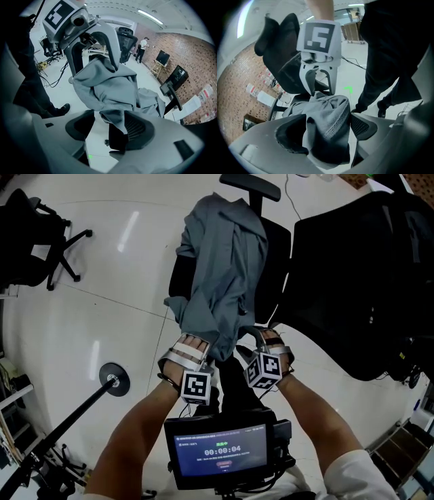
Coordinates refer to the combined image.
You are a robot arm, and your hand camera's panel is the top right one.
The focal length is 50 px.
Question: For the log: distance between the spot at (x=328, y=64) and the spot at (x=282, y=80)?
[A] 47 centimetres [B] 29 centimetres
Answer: A

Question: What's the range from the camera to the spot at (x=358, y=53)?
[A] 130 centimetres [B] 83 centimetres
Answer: A

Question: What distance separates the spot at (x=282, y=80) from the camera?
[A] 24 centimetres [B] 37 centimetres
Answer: B

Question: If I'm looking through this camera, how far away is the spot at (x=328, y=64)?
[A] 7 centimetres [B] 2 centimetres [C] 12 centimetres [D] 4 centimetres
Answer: C

